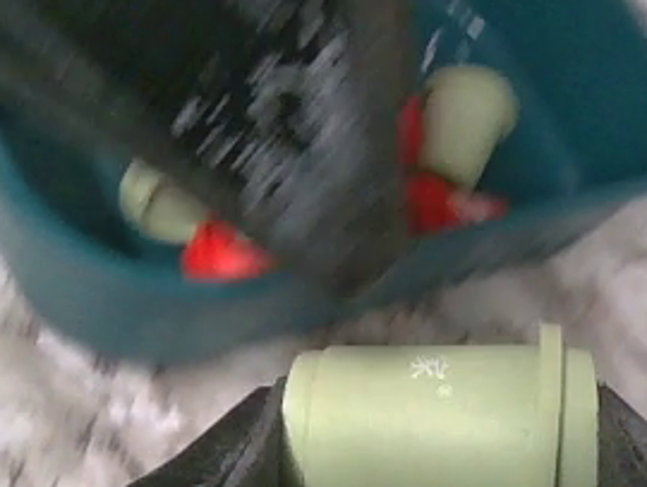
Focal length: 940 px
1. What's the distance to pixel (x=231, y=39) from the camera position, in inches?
Approximately 3.9 inches
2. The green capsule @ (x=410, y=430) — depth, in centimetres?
Approximately 12.7 centimetres
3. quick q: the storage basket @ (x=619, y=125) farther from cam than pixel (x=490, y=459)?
Yes
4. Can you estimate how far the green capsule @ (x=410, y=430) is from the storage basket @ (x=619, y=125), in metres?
Approximately 0.241 metres
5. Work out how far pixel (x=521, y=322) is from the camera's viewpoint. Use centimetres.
Approximately 33.2 centimetres
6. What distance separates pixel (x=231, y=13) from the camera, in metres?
Approximately 0.099 metres
